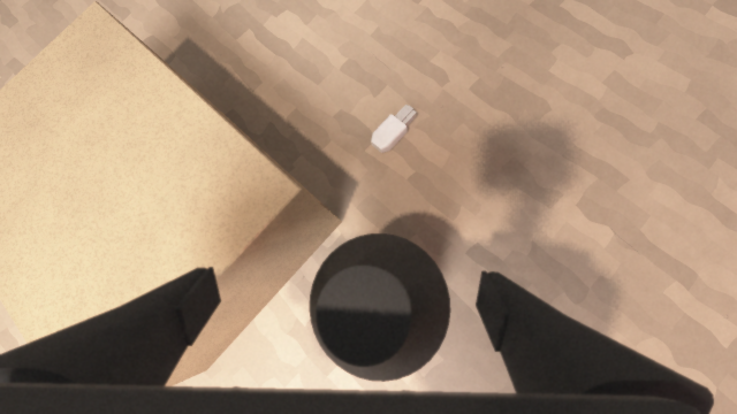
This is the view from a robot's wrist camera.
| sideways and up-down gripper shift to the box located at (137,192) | 120 mm to the left, 18 mm up. |
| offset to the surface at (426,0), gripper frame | 58 mm to the right, 138 mm up, 242 mm forward. |
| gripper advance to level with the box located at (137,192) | 57 mm. |
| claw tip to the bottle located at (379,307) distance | 32 mm. |
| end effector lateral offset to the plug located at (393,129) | 26 mm to the right. |
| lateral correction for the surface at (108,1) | Left. |
